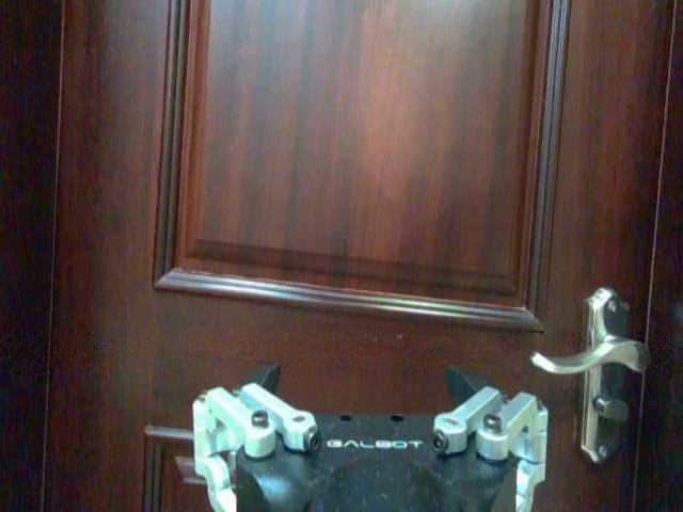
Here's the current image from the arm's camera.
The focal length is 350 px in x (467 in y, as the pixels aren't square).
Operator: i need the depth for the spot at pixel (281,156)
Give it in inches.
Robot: Along the camera's viewing axis, the spot at pixel (281,156) is 15.5 inches out.
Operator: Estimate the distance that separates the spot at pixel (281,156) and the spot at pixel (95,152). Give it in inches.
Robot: The segment joining the spot at pixel (281,156) and the spot at pixel (95,152) has a length of 8.3 inches.
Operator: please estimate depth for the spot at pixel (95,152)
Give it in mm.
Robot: The camera sees the spot at pixel (95,152) at a depth of 391 millimeters.
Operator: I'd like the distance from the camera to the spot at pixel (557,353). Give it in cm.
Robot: The depth of the spot at pixel (557,353) is 39.5 centimeters.
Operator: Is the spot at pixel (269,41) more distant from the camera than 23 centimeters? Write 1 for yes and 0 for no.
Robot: 1
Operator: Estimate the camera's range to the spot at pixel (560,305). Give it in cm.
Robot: The range from the camera to the spot at pixel (560,305) is 39.4 centimeters.
